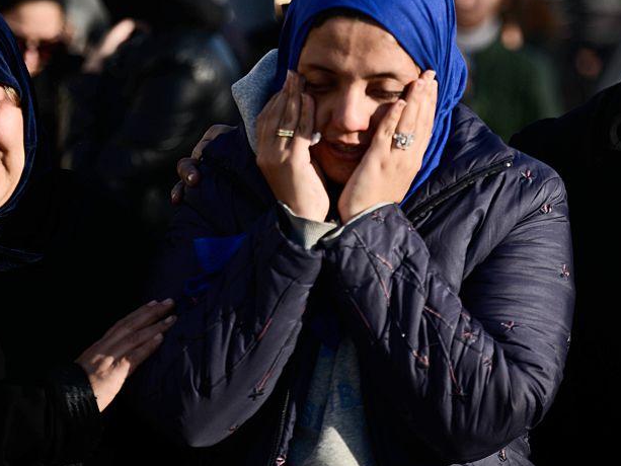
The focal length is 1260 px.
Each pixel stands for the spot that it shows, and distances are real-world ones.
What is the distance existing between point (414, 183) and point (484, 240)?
0.54 ft

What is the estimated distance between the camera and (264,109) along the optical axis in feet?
7.48

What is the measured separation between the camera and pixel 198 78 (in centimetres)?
404

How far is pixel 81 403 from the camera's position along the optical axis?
230 cm

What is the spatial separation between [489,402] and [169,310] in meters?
0.63

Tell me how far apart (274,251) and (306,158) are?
0.59ft

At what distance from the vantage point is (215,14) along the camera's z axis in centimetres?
444

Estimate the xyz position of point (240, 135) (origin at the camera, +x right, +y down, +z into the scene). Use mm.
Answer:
(-136, -190, 2440)

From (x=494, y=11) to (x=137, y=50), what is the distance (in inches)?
98.1

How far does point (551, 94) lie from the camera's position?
18.5 ft

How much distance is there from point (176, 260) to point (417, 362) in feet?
1.75

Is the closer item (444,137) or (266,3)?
(444,137)

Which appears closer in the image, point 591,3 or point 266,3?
point 266,3

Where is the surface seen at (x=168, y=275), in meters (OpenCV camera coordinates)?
(-0.27, 0.08, 2.38)

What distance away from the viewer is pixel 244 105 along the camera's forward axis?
2402 mm

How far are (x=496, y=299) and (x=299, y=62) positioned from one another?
1.81 ft

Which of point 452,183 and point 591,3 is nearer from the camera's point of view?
point 452,183

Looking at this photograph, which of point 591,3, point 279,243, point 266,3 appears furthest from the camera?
point 591,3

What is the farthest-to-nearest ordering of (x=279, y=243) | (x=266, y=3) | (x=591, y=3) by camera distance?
(x=591, y=3) > (x=266, y=3) > (x=279, y=243)

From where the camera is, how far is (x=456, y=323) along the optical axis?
2137 millimetres

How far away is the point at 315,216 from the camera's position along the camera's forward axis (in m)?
2.18

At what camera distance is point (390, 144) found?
2188mm

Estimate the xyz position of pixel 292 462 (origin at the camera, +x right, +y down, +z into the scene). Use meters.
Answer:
(-0.03, 0.41, 2.24)
